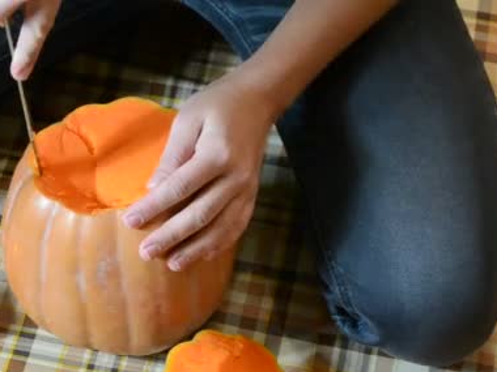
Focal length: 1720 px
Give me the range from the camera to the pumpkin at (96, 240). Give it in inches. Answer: 52.7 in
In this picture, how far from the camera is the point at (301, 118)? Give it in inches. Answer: 57.9 in
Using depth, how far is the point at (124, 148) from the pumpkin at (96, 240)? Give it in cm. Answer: 8.0 cm
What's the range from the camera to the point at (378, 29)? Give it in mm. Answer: 1447 mm
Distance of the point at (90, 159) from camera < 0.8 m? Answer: no
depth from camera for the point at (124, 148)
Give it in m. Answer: 1.362 m
